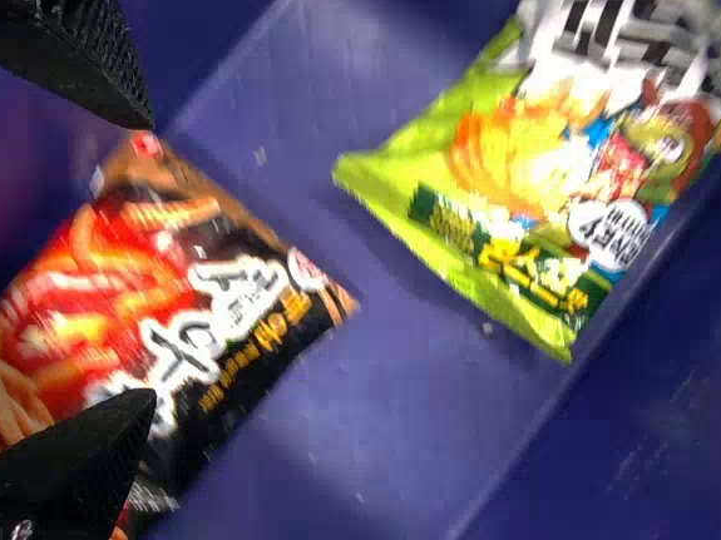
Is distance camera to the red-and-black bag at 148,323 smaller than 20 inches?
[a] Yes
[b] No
a

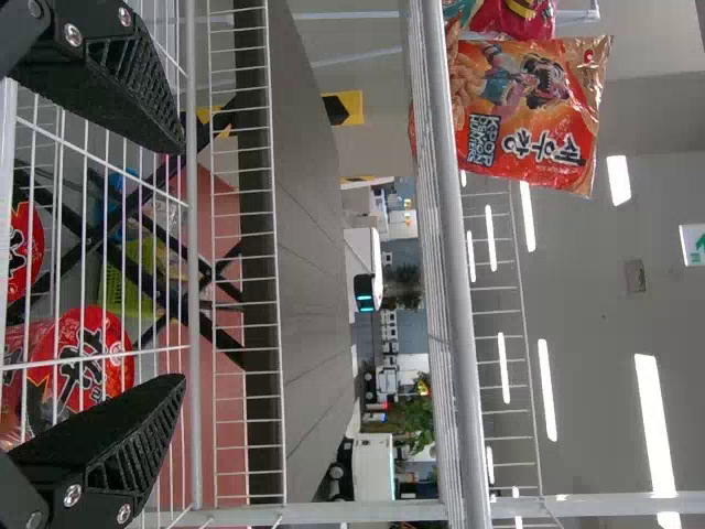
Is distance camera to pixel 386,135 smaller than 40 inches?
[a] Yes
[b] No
b

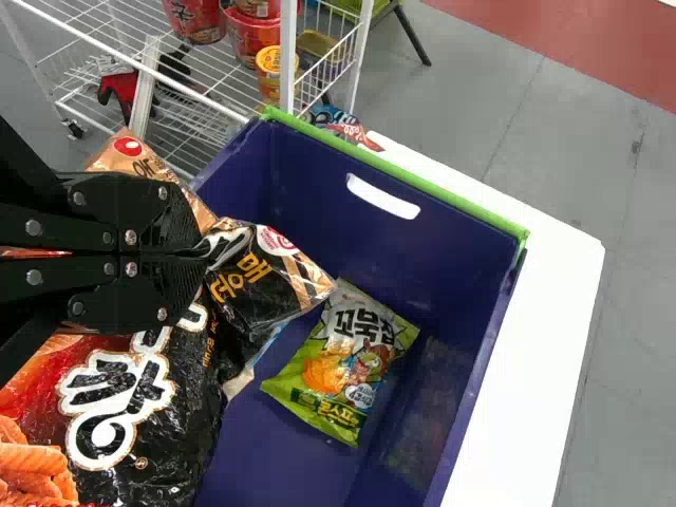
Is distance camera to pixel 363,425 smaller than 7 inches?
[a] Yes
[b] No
b

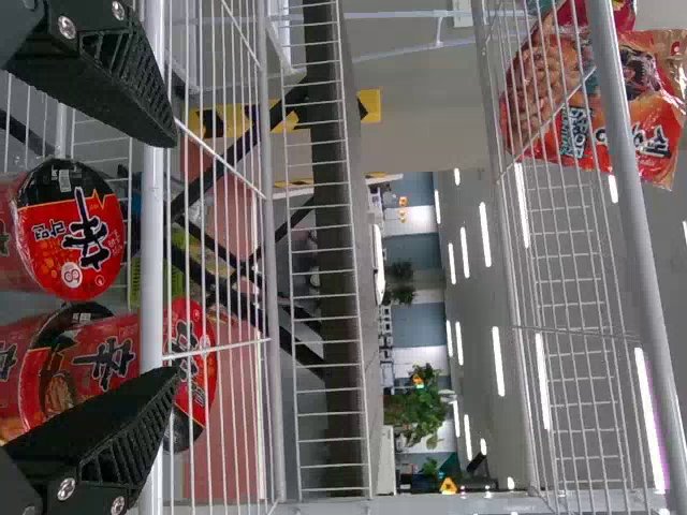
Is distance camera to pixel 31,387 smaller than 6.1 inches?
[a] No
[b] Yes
a

